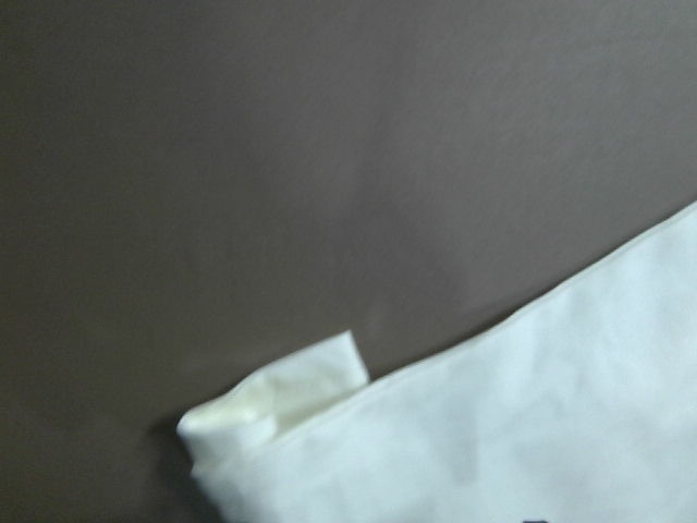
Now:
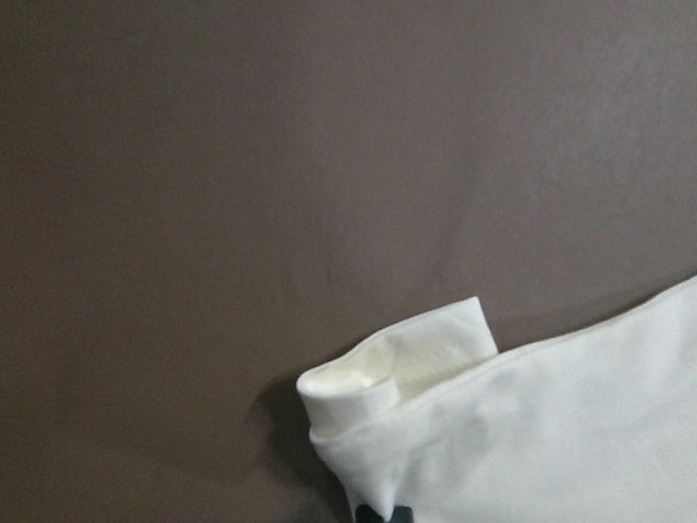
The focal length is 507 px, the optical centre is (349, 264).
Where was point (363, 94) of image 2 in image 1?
[256, 88]
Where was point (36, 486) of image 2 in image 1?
out of view
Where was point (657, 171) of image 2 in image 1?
[530, 167]
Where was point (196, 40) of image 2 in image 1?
[87, 30]
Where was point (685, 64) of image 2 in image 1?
[558, 68]
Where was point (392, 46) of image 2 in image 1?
[285, 42]
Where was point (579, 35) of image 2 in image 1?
[463, 37]
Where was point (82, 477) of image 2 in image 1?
out of view
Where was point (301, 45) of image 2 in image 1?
[194, 38]
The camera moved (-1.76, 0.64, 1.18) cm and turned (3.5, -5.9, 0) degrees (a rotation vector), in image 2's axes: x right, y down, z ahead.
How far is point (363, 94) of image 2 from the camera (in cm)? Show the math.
In image 1: (256, 88)
Lens distortion: small
With the camera's turn undone = (256, 88) rotated by (-3.5, 5.9, 0) degrees = (310, 124)
Shift in x = 310 - 363 = -53 px
Pixels from centre = 310 - 349 = -39 px
Depth = (focal length · move right - pixels from centre · move ahead) / shift = (507 · (-1.76) - (-39) · 1.18) / (-53) = (-892.32 - (-46.02)) / (-53) = -846.3 / (-53) = 16.0 cm
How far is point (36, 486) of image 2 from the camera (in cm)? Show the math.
In image 1: out of view, so can't triangulate
Estimated depth ≈ 15.2 cm
